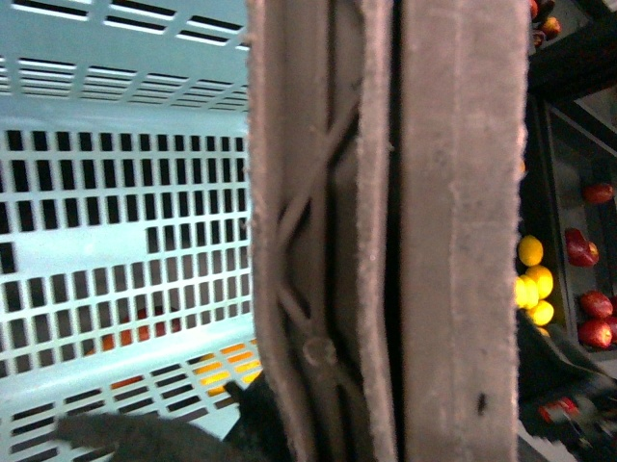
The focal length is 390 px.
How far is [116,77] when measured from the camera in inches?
8.19

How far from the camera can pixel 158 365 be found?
0.31 meters

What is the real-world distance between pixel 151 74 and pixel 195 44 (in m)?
0.04

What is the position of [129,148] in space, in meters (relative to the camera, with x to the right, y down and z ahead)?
(-0.135, -0.067, 0.290)

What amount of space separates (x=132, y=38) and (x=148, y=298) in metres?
0.21

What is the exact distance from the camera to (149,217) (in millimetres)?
296

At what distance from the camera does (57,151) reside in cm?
25.9

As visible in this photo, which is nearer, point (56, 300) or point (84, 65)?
point (84, 65)

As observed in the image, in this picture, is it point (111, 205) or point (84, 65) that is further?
point (111, 205)

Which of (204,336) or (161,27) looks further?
(204,336)

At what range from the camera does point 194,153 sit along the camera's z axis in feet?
0.99

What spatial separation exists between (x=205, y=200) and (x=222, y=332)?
122 millimetres

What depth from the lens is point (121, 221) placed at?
275 mm

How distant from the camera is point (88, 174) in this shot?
0.28 metres

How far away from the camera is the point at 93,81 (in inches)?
8.36

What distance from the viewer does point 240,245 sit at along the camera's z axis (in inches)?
14.12

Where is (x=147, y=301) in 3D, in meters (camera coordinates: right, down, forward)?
(-0.134, 0.054, 0.319)

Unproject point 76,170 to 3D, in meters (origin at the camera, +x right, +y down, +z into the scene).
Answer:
(-0.158, -0.045, 0.261)

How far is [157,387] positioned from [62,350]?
8.6 cm

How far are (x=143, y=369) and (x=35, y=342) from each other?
0.08 m

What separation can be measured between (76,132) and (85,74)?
0.244 ft
